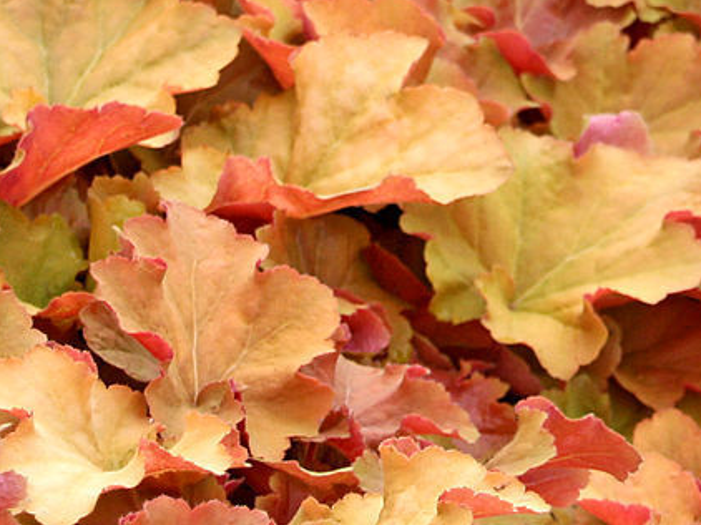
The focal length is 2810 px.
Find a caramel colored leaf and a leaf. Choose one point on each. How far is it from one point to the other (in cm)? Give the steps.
Caramel colored leaf: pixel (80, 39), depth ≈ 78.9 cm
Leaf: pixel (357, 132), depth ≈ 77.3 cm
Offset across the image ≈ 8.4 cm
Depth offset = 78.9 - 77.3 = 1.6 cm
Straight-line distance = √(offset across the image² + depth offset²) = √(8.4² + 1.6²) = 8.6 cm
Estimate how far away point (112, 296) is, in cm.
70.0
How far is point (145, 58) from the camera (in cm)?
78.3
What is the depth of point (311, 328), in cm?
70.6
